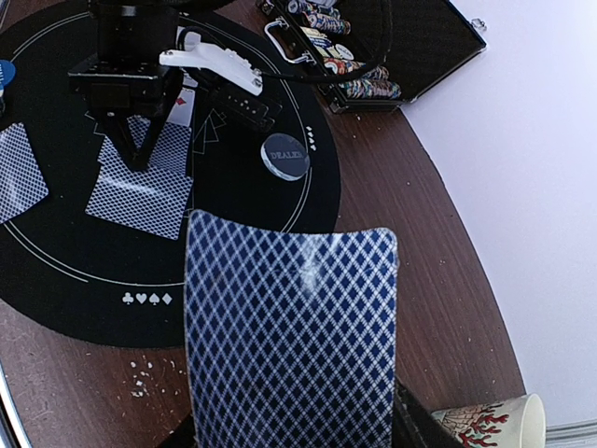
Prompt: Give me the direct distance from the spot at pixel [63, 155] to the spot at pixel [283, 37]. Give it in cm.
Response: 41.1 cm

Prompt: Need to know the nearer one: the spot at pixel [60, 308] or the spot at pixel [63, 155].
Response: the spot at pixel [60, 308]

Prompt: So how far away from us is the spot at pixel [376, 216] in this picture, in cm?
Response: 42.4 cm

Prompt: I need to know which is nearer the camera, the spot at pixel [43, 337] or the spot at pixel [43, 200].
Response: the spot at pixel [43, 337]

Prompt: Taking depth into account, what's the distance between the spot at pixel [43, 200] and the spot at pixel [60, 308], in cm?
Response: 9.1 cm

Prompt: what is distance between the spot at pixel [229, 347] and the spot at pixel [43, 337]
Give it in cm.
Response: 20.8 cm

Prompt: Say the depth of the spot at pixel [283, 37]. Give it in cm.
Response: 48.7 cm

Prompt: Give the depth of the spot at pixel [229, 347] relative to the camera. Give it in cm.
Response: 6.6 cm

